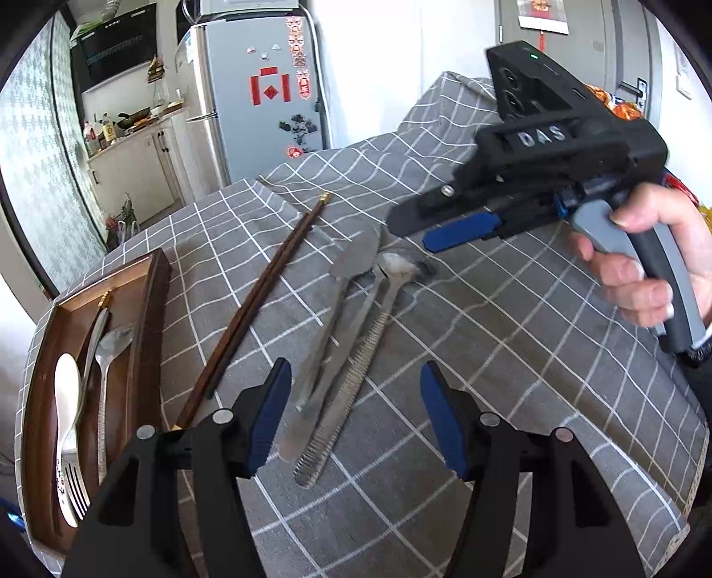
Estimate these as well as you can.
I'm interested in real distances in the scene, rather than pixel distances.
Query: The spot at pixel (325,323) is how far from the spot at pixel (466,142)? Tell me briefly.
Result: 33.2 cm
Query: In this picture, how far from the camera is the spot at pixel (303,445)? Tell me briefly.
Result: I'd say 12.0 cm.
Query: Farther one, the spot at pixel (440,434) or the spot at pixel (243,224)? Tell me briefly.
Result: I'd go with the spot at pixel (243,224).
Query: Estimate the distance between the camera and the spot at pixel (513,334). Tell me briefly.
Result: Roughly 15.8 cm.
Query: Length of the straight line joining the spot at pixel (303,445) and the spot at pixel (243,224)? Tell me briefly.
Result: It comes to 23.4 cm.
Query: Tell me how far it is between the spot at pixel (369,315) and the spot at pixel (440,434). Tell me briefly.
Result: I'd say 10.2 cm.
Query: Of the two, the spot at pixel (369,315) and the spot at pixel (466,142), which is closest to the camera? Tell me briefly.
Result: Pretty sure it's the spot at pixel (369,315).
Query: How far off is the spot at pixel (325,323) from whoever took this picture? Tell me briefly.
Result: Estimated at 17.4 cm.
